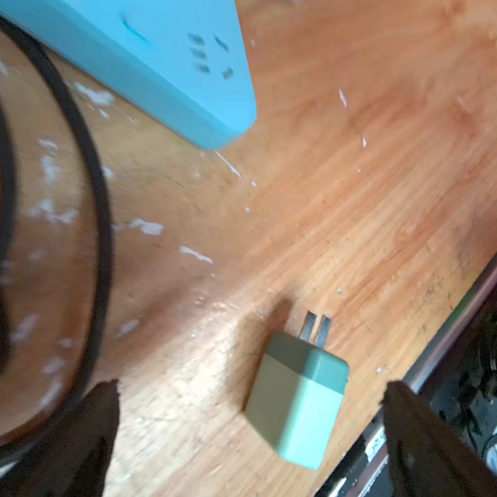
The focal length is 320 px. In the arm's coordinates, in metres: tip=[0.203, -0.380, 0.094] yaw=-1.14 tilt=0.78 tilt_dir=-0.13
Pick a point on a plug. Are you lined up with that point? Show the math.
Plug: pixel (299, 398)
Where the gripper would land if lowered vertically: (174, 345)
Error right in the picture ≈ 0.046 m
Error up in the picture ≈ -0.019 m
Picture right, in the arm's axes = (cos(yaw), sin(yaw)) = (cos(-1.14), sin(-1.14)) = (0.418, -0.909)
Picture up, in the arm's axes = (-sin(yaw), cos(yaw)) = (0.909, 0.418)
Move = error right × picture right + error up × picture up = 0.046 × (0.418, -0.909) + (-0.019) × (0.909, 0.418) = (0.002, -0.050) m
Target = tip + move = (0.203, -0.380) + (0.002, -0.050) = (0.205, -0.430) m
Length of the move = √(0.002² + (-0.050)²) = 0.050 m
Lined up (within 0.02 m)? 0.050 ≥ 0.02, so no
